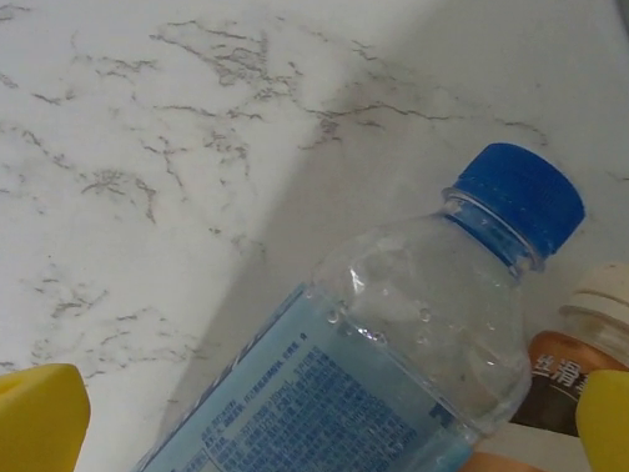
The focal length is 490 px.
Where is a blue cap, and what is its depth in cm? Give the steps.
Pixel: (521, 197)
Edge pixels: (478, 156), (573, 231)
Apparent size = √((573 - 478)² + (231 - 156)²) = 121 px
True size ≈ 3.1 cm
Depth = focal length × true size / apparent size = 490 × 3.1 / 121 = 12.6 cm
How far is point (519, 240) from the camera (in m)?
0.122
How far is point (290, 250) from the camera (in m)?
0.159
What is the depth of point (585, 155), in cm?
15.9
